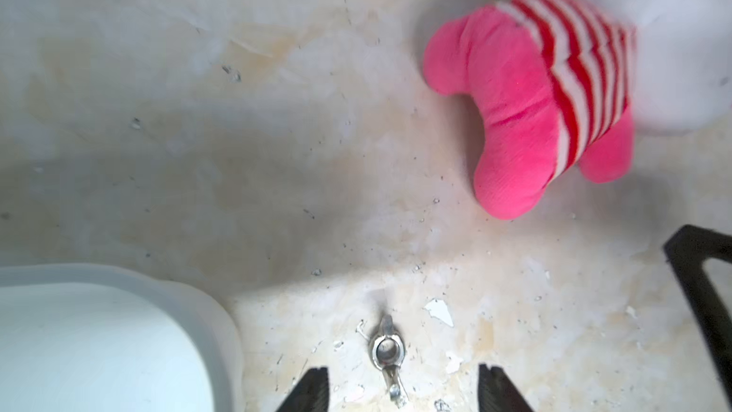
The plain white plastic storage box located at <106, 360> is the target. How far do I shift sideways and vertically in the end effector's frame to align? Shift 14.3 centimeters to the left and 4.0 centimeters down.
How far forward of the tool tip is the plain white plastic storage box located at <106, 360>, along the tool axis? Estimated 3.8 centimeters.
